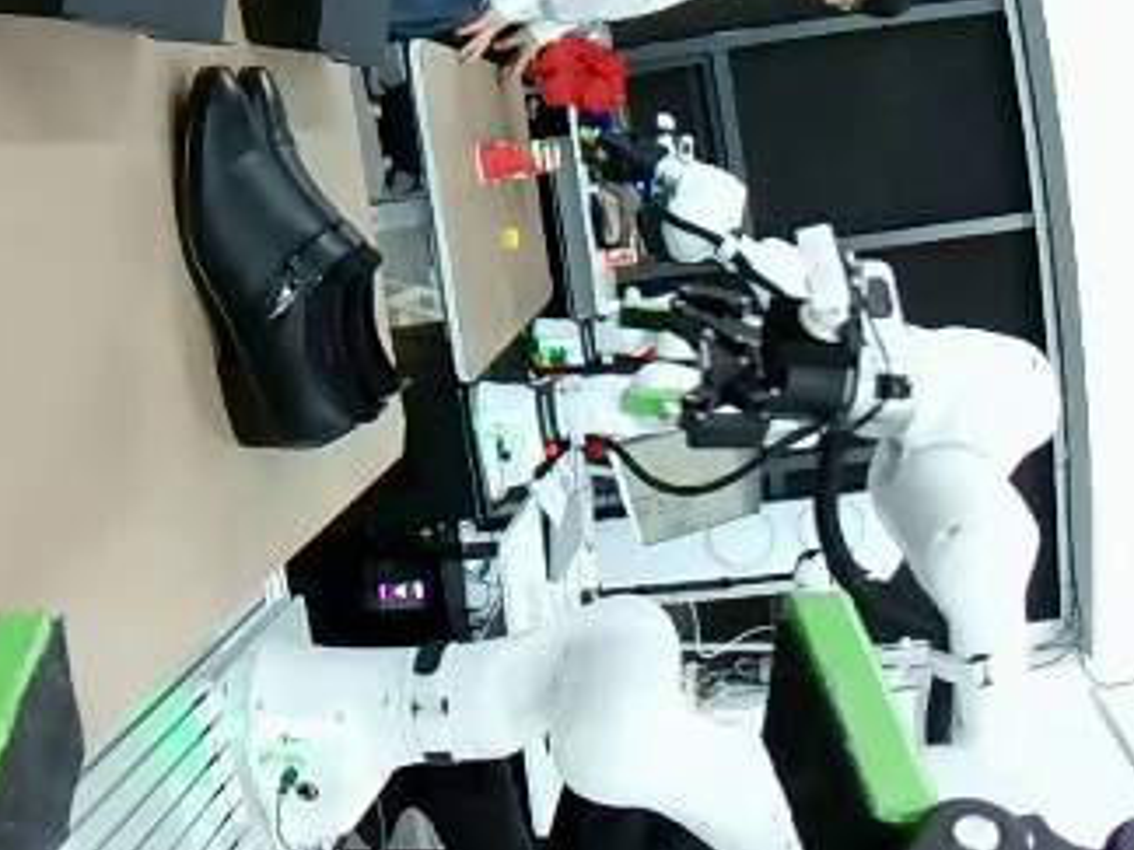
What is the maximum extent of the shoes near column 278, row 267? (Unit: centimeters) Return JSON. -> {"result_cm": 26.7}
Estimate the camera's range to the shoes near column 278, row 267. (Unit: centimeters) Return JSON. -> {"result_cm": 83.9}
